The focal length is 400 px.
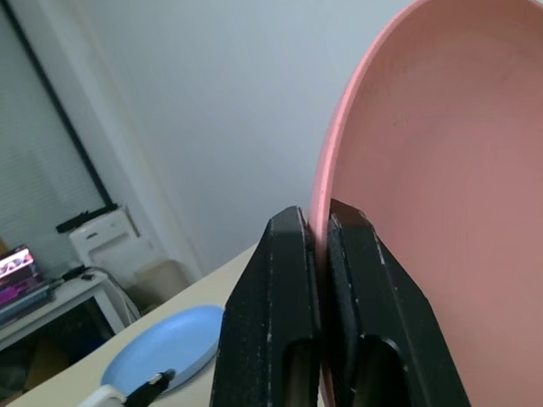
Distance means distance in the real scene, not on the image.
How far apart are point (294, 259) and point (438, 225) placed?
80 millimetres

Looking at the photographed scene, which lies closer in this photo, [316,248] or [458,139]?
[316,248]

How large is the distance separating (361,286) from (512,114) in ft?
0.44

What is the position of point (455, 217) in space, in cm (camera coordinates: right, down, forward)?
(6.4, 0.5, 13.6)

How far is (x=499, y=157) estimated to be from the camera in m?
0.15

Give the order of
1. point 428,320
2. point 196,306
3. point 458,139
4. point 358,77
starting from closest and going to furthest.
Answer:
point 428,320, point 358,77, point 458,139, point 196,306

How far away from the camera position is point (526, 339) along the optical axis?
14.5cm

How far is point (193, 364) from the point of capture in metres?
0.51

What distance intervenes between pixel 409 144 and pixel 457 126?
2.9 cm

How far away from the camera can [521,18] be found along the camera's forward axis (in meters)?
0.14

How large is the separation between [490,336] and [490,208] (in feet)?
0.15

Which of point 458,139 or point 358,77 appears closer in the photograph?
point 358,77

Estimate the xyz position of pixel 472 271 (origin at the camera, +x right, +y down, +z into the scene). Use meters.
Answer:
(0.070, 0.024, 0.137)

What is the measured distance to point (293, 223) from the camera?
7.9 centimetres

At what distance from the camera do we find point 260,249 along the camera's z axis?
7.5 cm

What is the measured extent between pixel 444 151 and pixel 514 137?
45 mm

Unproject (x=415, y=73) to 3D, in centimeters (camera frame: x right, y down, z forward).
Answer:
(4.6, -4.2, 12.4)

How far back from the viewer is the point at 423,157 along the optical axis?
0.13 m

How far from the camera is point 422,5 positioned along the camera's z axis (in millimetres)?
109

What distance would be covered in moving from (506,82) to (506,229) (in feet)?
0.19

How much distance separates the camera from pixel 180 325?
670 millimetres

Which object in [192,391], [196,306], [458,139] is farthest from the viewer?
[196,306]

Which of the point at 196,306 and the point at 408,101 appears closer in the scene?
the point at 408,101
